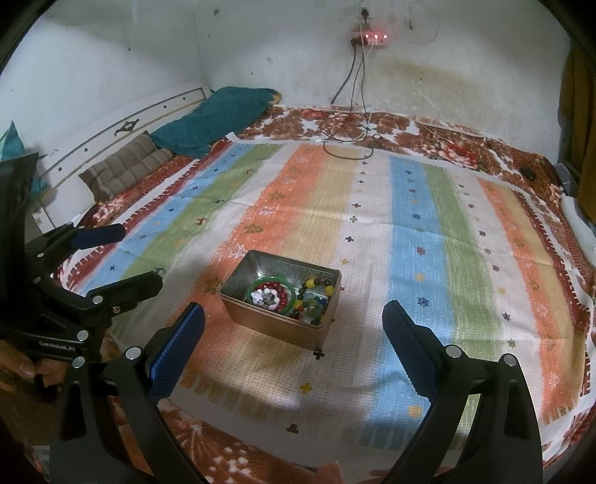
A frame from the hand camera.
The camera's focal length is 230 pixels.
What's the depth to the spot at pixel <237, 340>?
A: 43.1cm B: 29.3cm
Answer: B: 29.3cm
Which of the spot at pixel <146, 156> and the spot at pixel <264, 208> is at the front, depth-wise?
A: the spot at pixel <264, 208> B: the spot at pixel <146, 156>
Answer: A: the spot at pixel <264, 208>
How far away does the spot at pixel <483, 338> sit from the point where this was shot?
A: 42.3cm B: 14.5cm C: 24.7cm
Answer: C: 24.7cm
